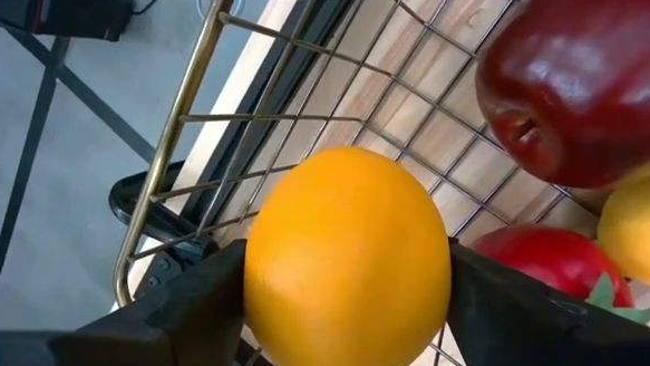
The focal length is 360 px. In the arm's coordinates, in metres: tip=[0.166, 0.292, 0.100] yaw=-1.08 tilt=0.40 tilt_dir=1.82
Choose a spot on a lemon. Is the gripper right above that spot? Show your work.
Lemon: at (633, 228)
Spot straight below the gripper: (344, 255)
Offset right in the picture: about 0.095 m
Offset up in the picture: about -0.003 m
Picture right, in the arm's axes = (cos(yaw), sin(yaw)) = (cos(-1.08), sin(-1.08)) = (0.471, -0.882)
Picture up, in the arm's axes = (-sin(yaw), cos(yaw)) = (0.882, 0.471)
Move = offset right * picture right + offset up * picture up = 0.095 * (0.471, -0.882) + (-0.003) * (0.882, 0.471) = (0.042, -0.085) m
Goal = tip + move = (0.166, 0.292) + (0.042, -0.085) = (0.208, 0.207) m
Length of the move = sqrt(0.042^2 + (-0.085)^2) = 0.095 m
Lined up (within 0.02 m)? 0.095 >= 0.02, so no
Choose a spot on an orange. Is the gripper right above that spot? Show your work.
Orange: at (347, 268)
Spot straight below the gripper: (344, 255)
Offset right in the picture: about 0.009 m
Offset up in the picture: about 0.011 m, ignoring height (the point only appears below the landing spot because of the viewpoint)
Picture right, in the arm's axes = (cos(yaw), sin(yaw)) = (cos(-1.08), sin(-1.08)) = (0.471, -0.882)
Picture up, in the arm's axes = (-sin(yaw), cos(yaw)) = (0.882, 0.471)
Move = offset right * picture right + offset up * picture up = 0.009 * (0.471, -0.882) + 0.011 * (0.882, 0.471) = (0.014, -0.003) m
Goal = tip + move = (0.166, 0.292) + (0.014, -0.003) = (0.180, 0.289) m
Length of the move = sqrt(0.014^2 + (-0.003)^2) = 0.014 m
Lined up (within 0.02 m)? 0.014 < 0.02, so yes
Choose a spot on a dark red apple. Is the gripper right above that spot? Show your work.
Dark red apple: at (581, 77)
Spot straight below the gripper: (344, 255)
Offset right in the picture: about 0.060 m
Offset up in the picture: about 0.052 m
Picture right, in the arm's axes = (cos(yaw), sin(yaw)) = (cos(-1.08), sin(-1.08)) = (0.471, -0.882)
Picture up, in the arm's axes = (-sin(yaw), cos(yaw)) = (0.882, 0.471)
Move = offset right * picture right + offset up * picture up = 0.060 * (0.471, -0.882) + 0.052 * (0.882, 0.471) = (0.074, -0.028) m
Goal = tip + move = (0.166, 0.292) + (0.074, -0.028) = (0.240, 0.264) m
Length of the move = sqrt(0.074^2 + (-0.028)^2) = 0.079 m
Lined up (within 0.02 m)? 0.079 >= 0.02, so no
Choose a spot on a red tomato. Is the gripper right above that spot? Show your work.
Red tomato: at (542, 261)
Spot straight below the gripper: (344, 255)
Offset right in the picture: about 0.064 m
Offset up in the picture: about -0.017 m
Picture right, in the arm's axes = (cos(yaw), sin(yaw)) = (cos(-1.08), sin(-1.08)) = (0.471, -0.882)
Picture up, in the arm's axes = (-sin(yaw), cos(yaw)) = (0.882, 0.471)
Move = offset right * picture right + offset up * picture up = 0.064 * (0.471, -0.882) + (-0.017) * (0.882, 0.471) = (0.015, -0.064) m
Goal = tip + move = (0.166, 0.292) + (0.015, -0.064) = (0.181, 0.228) m
Length of the move = sqrt(0.015^2 + (-0.064)^2) = 0.066 m
Lined up (within 0.02 m)? 0.066 >= 0.02, so no
